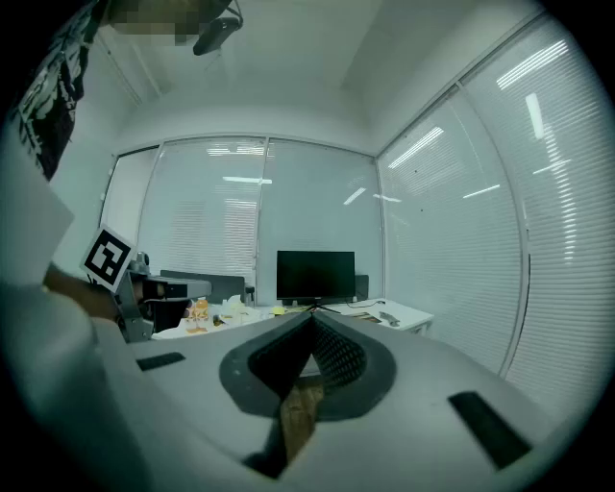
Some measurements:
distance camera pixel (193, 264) 1.05 m
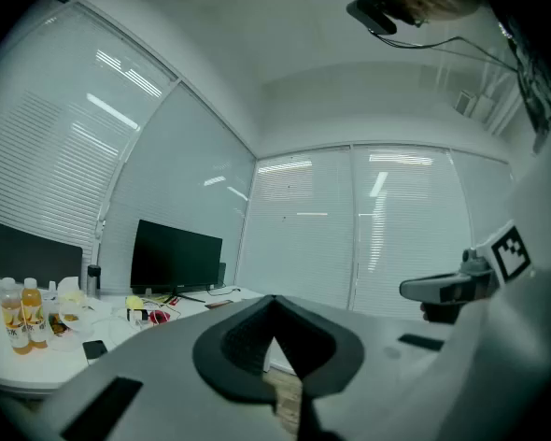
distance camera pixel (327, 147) 1.48 m
